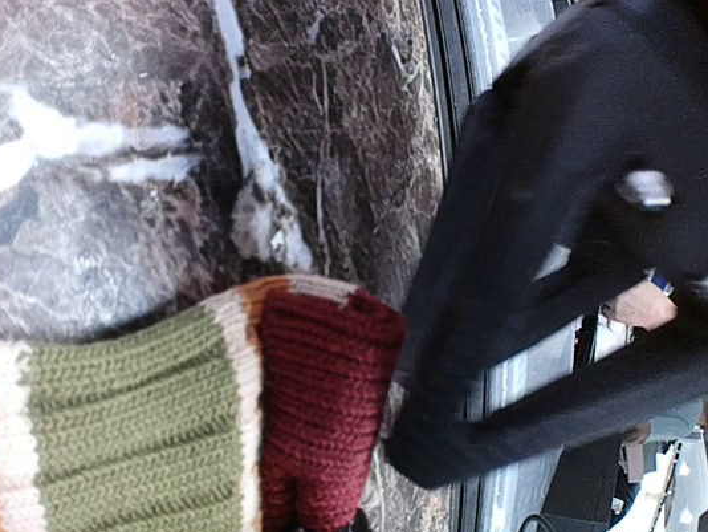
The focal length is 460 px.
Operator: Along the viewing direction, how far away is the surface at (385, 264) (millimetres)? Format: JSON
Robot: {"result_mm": 126}
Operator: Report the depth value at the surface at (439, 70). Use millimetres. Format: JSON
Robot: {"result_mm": 161}
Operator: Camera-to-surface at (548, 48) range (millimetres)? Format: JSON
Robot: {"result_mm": 56}
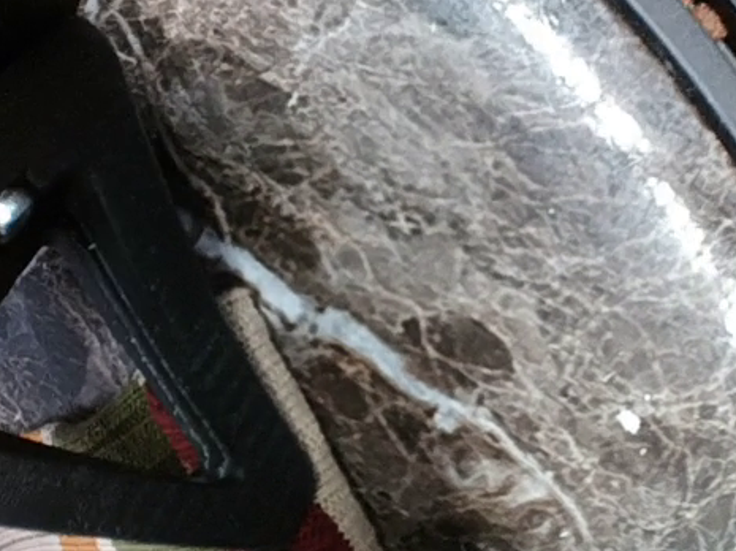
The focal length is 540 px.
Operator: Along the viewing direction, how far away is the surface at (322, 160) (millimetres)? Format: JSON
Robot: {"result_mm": 91}
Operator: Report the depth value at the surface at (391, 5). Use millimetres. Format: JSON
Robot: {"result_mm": 84}
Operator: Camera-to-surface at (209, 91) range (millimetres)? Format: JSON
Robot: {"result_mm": 93}
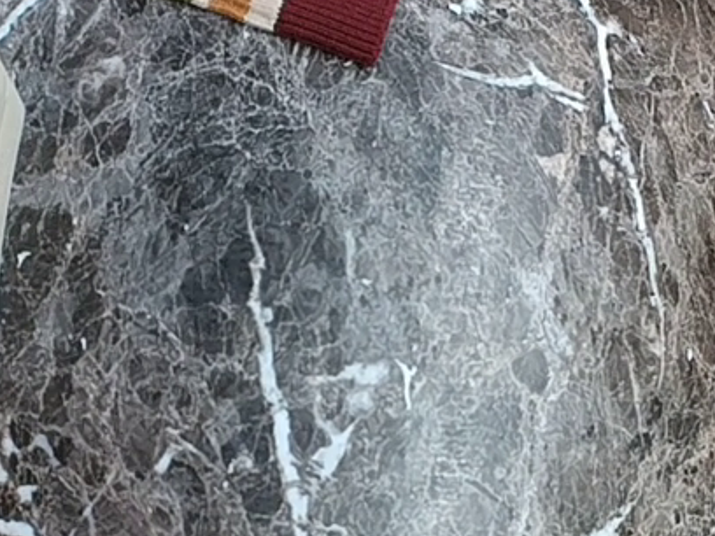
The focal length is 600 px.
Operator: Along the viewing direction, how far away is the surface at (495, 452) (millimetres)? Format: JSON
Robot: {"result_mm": 211}
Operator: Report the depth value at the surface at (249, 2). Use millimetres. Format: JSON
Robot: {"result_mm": 210}
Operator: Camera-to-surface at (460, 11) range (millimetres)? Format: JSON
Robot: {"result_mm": 239}
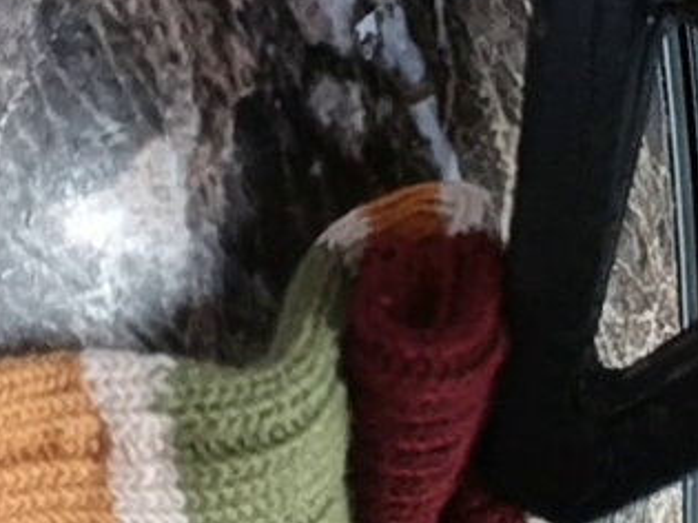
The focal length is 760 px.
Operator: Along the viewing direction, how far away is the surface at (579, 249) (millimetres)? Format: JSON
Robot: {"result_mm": 73}
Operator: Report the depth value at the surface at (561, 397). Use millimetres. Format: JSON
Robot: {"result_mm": 79}
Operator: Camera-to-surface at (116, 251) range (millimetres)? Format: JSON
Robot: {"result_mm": 70}
